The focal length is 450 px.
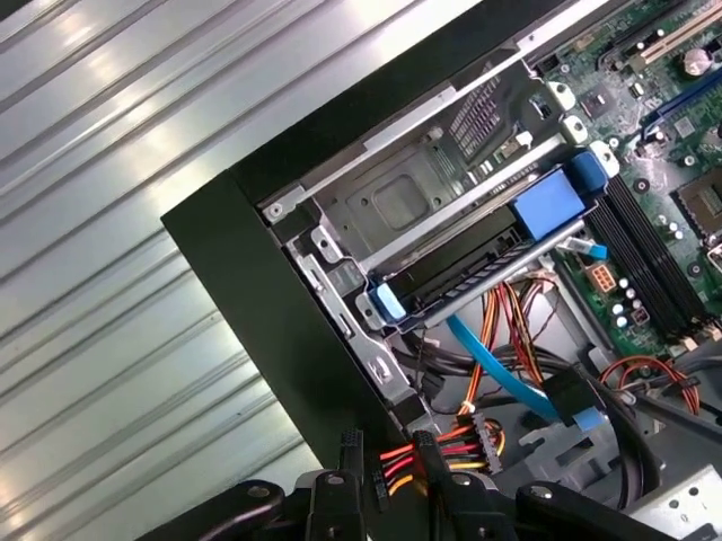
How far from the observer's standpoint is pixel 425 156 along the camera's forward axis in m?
0.349

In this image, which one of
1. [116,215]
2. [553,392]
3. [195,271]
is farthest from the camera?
[116,215]

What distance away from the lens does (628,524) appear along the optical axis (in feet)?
0.305

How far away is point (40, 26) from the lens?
13.91 inches

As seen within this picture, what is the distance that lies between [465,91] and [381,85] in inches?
1.42

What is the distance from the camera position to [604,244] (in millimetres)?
332

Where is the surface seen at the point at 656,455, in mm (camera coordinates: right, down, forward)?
(174, 106, 260)

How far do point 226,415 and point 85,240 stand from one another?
0.183 m

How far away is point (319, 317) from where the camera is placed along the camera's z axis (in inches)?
7.16

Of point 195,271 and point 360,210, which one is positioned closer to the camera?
point 195,271

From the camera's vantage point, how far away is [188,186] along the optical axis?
359 millimetres

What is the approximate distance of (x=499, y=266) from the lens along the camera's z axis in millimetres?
205

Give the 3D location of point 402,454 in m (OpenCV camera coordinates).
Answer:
(0.016, 0.071, 0.176)

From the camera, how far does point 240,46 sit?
35.5 centimetres

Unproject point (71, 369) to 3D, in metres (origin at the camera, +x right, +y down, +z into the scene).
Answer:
(-0.237, 0.076, 0.361)

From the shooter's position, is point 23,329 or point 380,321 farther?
point 23,329

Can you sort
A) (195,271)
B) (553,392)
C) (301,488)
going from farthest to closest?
(195,271), (553,392), (301,488)

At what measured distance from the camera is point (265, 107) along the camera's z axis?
1.169ft

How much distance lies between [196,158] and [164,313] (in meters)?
0.129

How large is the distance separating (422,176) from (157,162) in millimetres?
213

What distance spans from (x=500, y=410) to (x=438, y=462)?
0.249 metres
